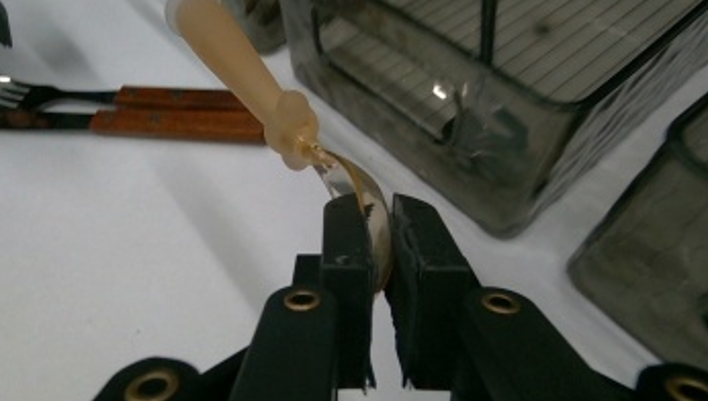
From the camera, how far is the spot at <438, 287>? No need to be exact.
The camera is 7cm from the spot at <438, 287>.

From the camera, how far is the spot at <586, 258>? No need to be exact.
The camera is 16cm from the spot at <586, 258>.

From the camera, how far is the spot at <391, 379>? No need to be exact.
The camera is 16cm from the spot at <391, 379>.

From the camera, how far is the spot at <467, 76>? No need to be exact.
The camera is 14cm from the spot at <467, 76>.

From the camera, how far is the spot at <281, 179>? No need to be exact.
The camera is 21cm from the spot at <281, 179>.

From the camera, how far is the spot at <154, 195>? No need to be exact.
The camera is 21cm from the spot at <154, 195>.

